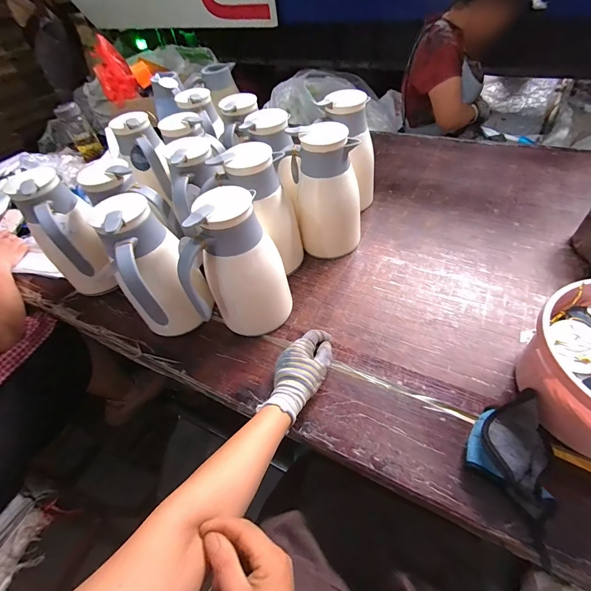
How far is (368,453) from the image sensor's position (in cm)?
46.2

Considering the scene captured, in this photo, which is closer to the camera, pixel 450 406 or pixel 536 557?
pixel 536 557

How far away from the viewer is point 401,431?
0.475m

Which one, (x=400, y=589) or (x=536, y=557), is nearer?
(x=536, y=557)

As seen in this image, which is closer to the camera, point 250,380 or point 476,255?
point 250,380

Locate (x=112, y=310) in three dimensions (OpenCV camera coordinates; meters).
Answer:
(-0.374, 0.031, 0.670)

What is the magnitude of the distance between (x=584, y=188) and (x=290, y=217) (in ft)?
2.381

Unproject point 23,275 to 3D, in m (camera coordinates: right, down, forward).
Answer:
(-0.648, -0.048, 0.781)

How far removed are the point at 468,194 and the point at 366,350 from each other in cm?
51.6

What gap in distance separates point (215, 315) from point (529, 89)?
2292 mm

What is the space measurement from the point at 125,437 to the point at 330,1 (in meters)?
2.120

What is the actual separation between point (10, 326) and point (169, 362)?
0.379 m

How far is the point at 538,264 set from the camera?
2.161 ft

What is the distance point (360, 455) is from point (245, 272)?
320 millimetres

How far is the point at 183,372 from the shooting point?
57.6 cm

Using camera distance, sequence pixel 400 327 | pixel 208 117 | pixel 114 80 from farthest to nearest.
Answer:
pixel 114 80
pixel 208 117
pixel 400 327

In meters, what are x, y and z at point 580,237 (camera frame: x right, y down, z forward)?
(0.573, -0.117, 0.660)

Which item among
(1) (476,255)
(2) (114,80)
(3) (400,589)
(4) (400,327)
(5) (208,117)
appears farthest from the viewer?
(2) (114,80)

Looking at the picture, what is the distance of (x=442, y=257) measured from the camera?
0.687 metres

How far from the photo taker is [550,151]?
0.896 metres

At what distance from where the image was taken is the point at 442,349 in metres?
0.552

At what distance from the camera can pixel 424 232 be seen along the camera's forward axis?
2.459ft

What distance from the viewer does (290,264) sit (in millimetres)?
679
